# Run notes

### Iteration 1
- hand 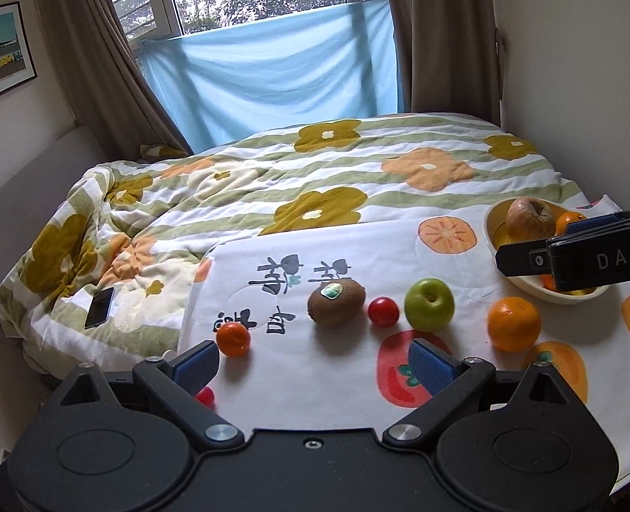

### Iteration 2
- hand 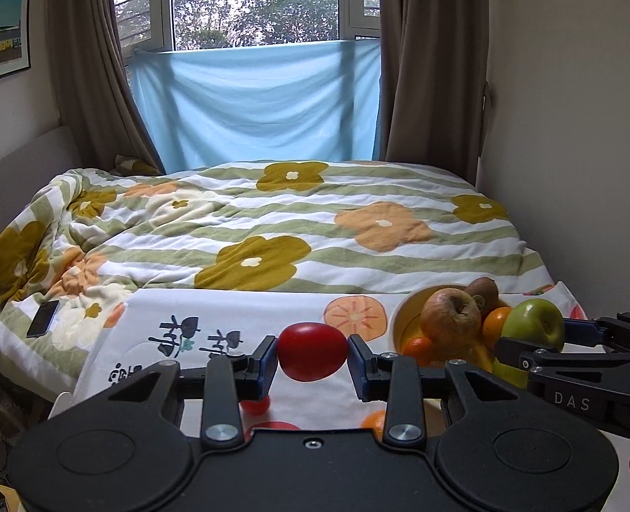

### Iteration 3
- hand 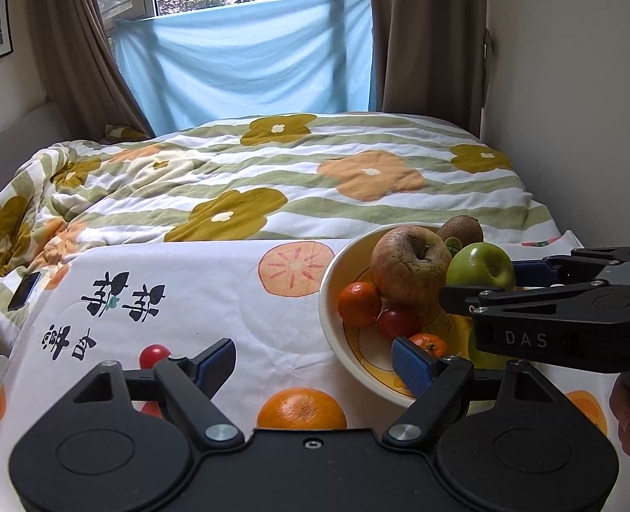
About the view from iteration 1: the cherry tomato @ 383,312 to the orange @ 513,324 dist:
0.130 m.
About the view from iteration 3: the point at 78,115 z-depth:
1.203 m.
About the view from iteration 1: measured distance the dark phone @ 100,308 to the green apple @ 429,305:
0.792 m.
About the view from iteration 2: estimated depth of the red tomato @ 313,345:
0.132 m.
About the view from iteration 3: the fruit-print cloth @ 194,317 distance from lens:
0.279 m.
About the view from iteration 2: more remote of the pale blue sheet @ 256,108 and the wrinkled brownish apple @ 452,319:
The pale blue sheet.
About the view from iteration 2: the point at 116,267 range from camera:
0.787 m.
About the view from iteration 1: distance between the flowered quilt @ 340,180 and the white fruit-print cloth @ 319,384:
0.703 m.
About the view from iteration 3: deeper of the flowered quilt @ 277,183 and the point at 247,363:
The flowered quilt @ 277,183.
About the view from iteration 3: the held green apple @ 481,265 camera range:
0.175 m.
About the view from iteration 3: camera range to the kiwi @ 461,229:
0.265 m.
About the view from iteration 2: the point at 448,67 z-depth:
1.146 m.
